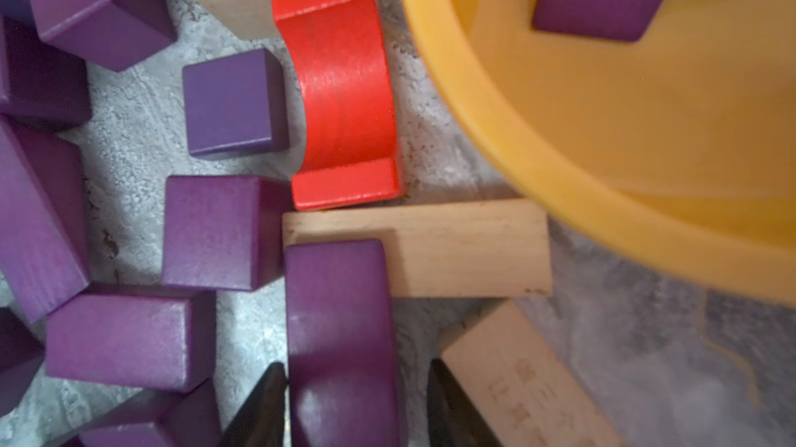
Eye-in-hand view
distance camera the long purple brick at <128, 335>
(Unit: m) I'd estimate 0.113 meters.
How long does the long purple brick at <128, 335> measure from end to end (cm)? My estimate is 6.0 centimeters.
